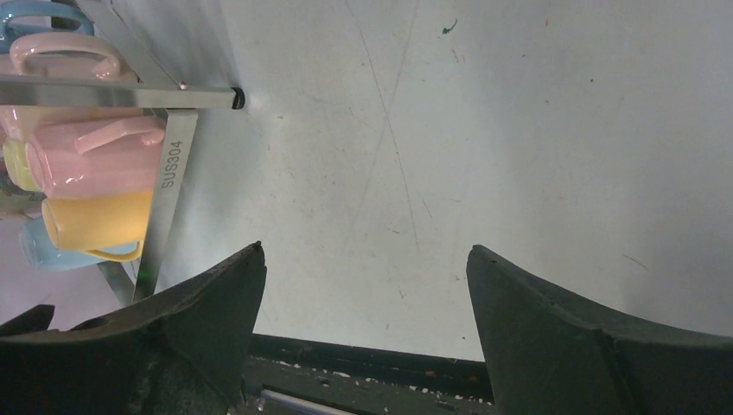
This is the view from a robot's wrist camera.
Hit the yellow cup at column 92, row 225 sideways toward the farthest side edge of the frame. Which way is that, right or left?
[a] left [b] right
b
To get the light blue cup at column 47, row 258 out of the picture by the longest sideways route, do I slide it right or left?
[a] left [b] right
b
In pixel coordinates where y counts downward from the top row, which of the pink cup at column 92, row 157 or the yellow cup at column 92, row 225 has the larger y value?
[a] the yellow cup [b] the pink cup
a
